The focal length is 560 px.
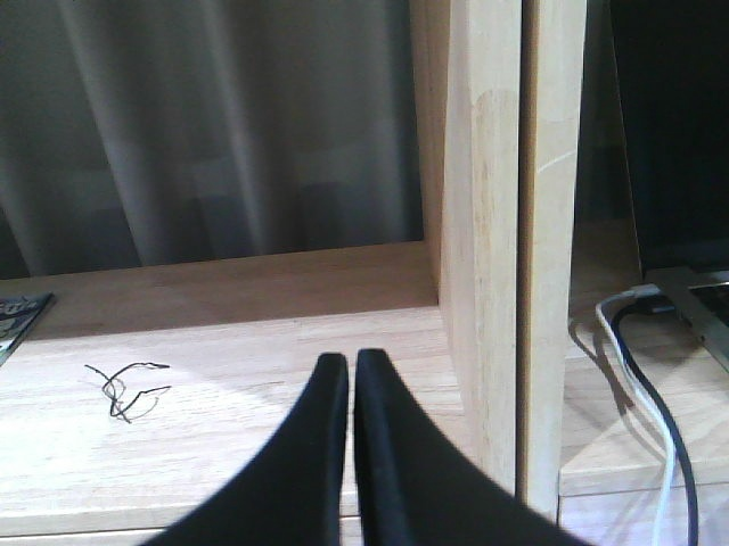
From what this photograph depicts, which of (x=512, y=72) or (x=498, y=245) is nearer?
(x=512, y=72)

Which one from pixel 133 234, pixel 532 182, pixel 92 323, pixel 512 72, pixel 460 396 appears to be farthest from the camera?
pixel 133 234

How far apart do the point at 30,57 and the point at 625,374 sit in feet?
2.01

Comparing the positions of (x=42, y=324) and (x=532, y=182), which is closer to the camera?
(x=532, y=182)

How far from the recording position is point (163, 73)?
1.883 feet

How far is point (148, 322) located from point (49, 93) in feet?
0.95

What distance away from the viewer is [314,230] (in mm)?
651

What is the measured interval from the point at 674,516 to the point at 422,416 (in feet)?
0.96

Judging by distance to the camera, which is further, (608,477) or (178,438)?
(178,438)

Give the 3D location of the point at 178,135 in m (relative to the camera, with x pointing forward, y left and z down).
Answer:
(0.604, 0.185, -0.120)

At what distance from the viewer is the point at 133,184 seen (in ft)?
2.02

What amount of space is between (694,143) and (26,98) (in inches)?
24.83

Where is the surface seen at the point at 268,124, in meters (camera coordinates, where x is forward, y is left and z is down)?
(0.597, 0.089, -0.132)

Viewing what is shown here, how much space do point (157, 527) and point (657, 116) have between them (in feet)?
1.47

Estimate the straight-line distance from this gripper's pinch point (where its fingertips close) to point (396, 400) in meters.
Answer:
0.03

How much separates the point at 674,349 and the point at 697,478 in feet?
0.32

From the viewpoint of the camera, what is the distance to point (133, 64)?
1.864ft

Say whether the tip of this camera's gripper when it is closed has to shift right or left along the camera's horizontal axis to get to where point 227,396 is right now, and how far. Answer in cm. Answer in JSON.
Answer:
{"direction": "left", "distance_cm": 8.4}

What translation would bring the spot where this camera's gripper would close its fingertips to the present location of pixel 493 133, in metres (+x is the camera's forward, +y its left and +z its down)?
(0.097, -0.054, -0.074)

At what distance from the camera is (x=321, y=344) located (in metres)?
0.42

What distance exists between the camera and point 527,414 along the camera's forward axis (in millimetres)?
280

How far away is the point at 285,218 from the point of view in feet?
2.11

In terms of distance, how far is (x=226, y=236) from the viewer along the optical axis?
65.5 cm

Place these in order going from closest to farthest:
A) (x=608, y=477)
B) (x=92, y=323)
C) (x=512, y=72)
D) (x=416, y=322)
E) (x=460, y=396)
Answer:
1. (x=512, y=72)
2. (x=608, y=477)
3. (x=460, y=396)
4. (x=416, y=322)
5. (x=92, y=323)

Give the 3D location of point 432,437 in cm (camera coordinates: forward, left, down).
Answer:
(8.2, -1.2, 2.8)

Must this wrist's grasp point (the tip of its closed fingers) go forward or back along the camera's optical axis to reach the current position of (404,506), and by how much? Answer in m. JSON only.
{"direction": "back", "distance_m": 0.056}

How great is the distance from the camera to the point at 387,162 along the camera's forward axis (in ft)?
2.00
